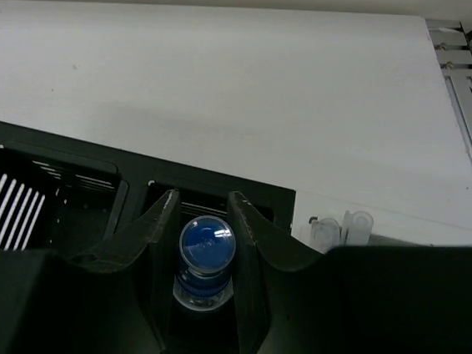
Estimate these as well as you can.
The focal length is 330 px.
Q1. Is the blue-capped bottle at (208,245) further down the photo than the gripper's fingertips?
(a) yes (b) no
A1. a

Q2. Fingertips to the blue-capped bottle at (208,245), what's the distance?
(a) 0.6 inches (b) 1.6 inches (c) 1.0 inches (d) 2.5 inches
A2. b

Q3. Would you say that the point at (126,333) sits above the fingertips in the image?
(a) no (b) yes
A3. a

